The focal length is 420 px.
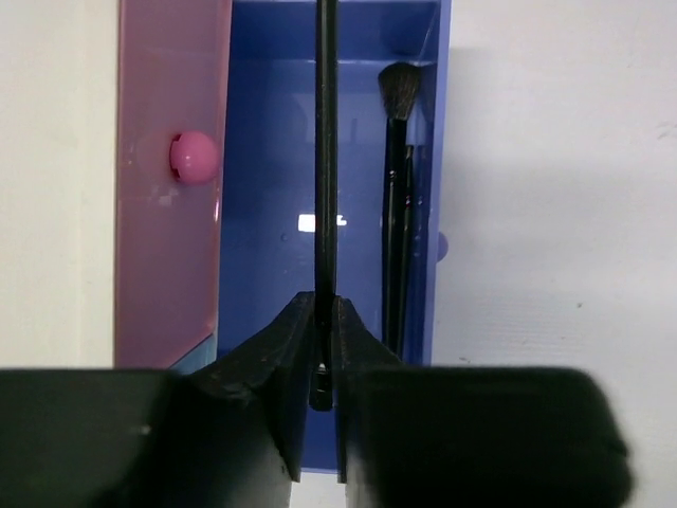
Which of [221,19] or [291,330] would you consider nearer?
[291,330]

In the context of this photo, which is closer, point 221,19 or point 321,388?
point 321,388

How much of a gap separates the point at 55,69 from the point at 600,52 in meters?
0.273

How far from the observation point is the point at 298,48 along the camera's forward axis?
0.788 ft

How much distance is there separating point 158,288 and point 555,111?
0.789 feet

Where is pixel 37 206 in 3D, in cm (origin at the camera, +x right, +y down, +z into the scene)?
(-7.7, -1.3, 10.6)

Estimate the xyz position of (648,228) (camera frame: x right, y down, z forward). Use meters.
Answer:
(0.187, -0.018, 0.247)

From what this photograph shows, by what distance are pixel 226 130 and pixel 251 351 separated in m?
0.204

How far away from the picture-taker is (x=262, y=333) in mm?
103

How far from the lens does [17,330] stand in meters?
0.110

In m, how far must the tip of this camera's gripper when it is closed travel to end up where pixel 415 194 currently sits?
0.115

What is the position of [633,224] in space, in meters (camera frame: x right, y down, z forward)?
(0.178, -0.020, 0.248)

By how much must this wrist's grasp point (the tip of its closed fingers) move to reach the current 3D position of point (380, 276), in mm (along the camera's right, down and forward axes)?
(32, -5, 114)

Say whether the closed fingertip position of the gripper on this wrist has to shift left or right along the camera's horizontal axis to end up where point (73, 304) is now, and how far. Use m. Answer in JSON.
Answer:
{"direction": "left", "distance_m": 0.062}

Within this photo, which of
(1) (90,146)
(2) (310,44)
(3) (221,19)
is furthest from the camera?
(2) (310,44)

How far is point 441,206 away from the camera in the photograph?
0.842ft

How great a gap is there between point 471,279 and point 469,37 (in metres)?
0.146

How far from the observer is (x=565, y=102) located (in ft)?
0.804

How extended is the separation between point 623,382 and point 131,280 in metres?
0.112

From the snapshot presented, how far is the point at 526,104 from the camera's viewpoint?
0.811ft

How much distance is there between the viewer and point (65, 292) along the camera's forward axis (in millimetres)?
107

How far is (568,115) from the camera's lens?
0.246 meters

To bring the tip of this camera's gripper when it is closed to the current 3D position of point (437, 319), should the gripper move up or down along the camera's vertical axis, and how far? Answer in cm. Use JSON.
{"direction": "down", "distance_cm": 2.2}

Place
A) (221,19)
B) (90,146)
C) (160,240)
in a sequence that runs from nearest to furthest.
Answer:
(90,146) < (160,240) < (221,19)

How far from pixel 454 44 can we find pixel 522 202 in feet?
0.339

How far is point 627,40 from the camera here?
239 millimetres
